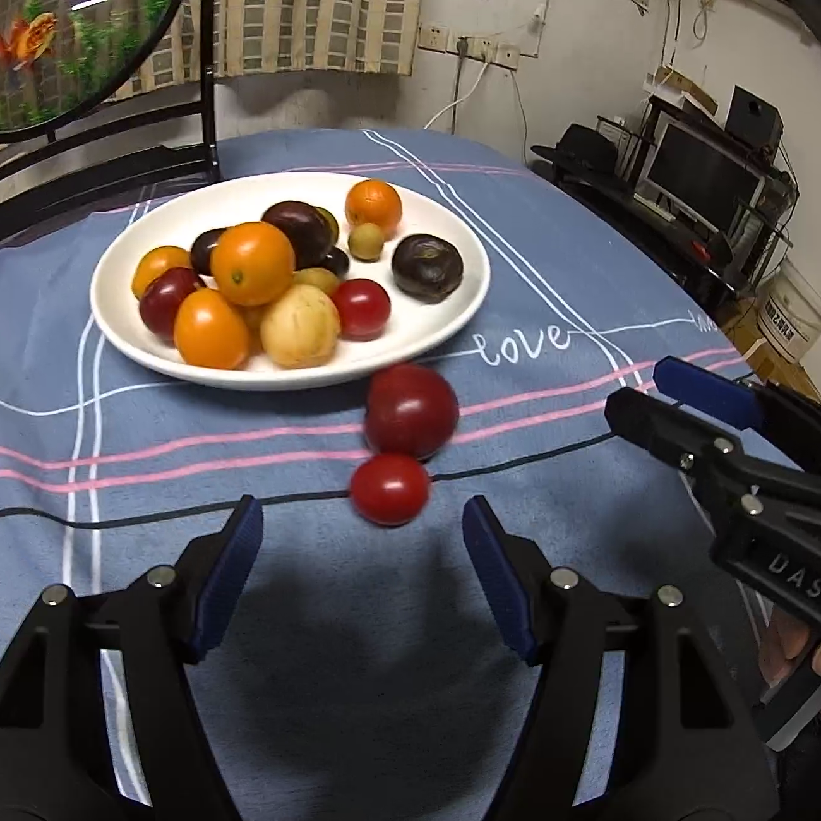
Could you tell me the width of the small red tomato at (390, 490)?
A. 2.9 centimeters
B. 13.5 centimeters
C. 4.9 centimeters
D. 8.1 centimeters
A. 2.9 centimeters

Which has the lower depth value, the white plate at (122, 329) or the big red plum at (410, 411)?
A. the white plate
B. the big red plum
B. the big red plum

Find the distance between the white plate at (122, 329) and the big red plum at (410, 411).
A. 31.1 centimeters
B. 15.4 centimeters
B. 15.4 centimeters

